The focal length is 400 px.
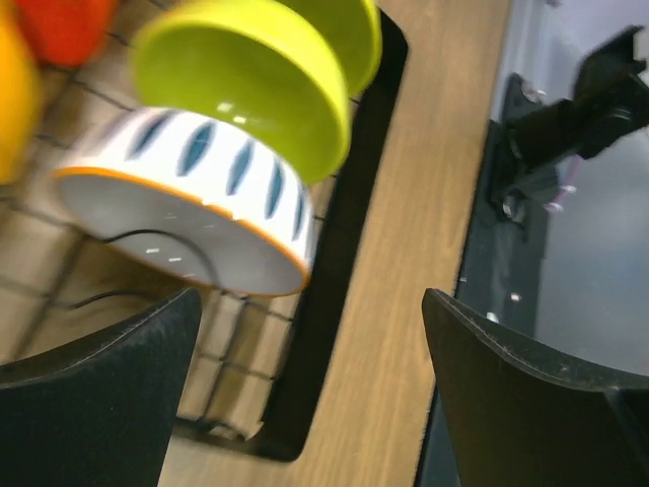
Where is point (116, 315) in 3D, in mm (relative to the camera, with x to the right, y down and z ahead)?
(-113, 36, 211)

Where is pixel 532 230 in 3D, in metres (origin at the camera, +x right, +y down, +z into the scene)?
(0.241, -0.021, 0.462)

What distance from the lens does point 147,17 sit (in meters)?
0.248

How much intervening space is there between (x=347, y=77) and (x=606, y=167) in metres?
0.572

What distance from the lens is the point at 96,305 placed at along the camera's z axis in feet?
0.679

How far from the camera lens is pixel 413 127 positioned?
37.7 cm

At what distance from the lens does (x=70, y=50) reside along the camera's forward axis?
18.2cm

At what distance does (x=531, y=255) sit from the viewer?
0.452 m

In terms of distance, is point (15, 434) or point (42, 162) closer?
point (15, 434)

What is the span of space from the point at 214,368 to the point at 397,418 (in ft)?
0.501

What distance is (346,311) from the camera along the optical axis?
0.975 feet

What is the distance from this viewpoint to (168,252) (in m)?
0.186

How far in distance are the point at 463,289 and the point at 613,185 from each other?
426mm

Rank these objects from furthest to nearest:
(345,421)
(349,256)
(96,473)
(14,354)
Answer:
(345,421)
(349,256)
(14,354)
(96,473)

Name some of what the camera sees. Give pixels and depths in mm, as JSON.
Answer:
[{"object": "lime bowl", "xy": [254, 91], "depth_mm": 212}]

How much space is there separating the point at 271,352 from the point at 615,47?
15.87 inches

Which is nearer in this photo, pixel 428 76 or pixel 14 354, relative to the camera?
pixel 14 354

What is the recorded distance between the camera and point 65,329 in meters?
0.197
